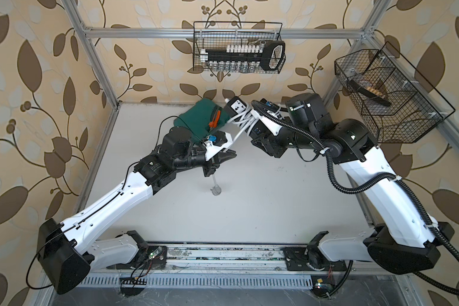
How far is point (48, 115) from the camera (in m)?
0.765
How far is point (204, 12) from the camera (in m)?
0.885
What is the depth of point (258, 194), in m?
0.907
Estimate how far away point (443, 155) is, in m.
0.637
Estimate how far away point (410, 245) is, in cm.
38.6
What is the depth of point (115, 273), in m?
0.728
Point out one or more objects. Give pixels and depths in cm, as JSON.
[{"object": "aluminium base rail", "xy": [178, 266], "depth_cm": 74.0}, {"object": "dark tool in right basket", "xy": [373, 92], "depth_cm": 76.0}, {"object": "black socket bit set", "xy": [268, 55], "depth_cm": 85.5}, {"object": "orange black pliers", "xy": [212, 125], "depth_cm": 106.9}]
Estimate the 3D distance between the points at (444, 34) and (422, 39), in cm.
6.9
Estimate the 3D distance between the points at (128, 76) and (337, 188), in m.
1.046
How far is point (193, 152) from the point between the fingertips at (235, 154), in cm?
14.0
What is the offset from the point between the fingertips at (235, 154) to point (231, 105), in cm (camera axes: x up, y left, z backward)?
14.3, 1.6, 3.4
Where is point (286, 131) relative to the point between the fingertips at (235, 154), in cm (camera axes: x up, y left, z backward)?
7.3, -10.5, 13.2
